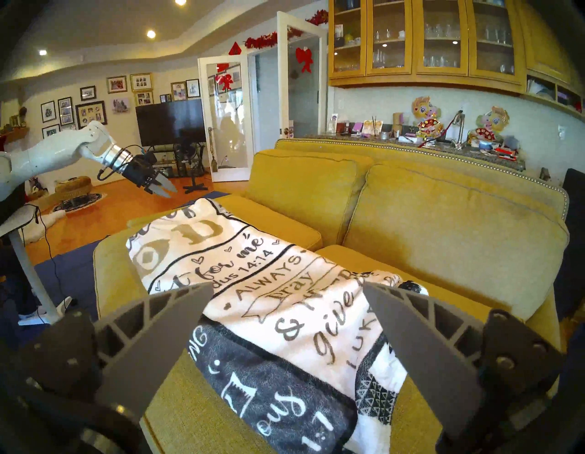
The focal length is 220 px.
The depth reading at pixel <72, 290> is 1.37 metres.
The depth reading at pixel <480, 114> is 1.55 metres.
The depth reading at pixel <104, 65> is 3.38 metres.
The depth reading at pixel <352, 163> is 0.82 metres.
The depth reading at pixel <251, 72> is 3.26 metres.
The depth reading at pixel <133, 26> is 2.71 metres.
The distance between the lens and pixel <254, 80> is 3.33 metres.
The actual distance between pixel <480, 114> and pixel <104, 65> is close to 5.94 metres.
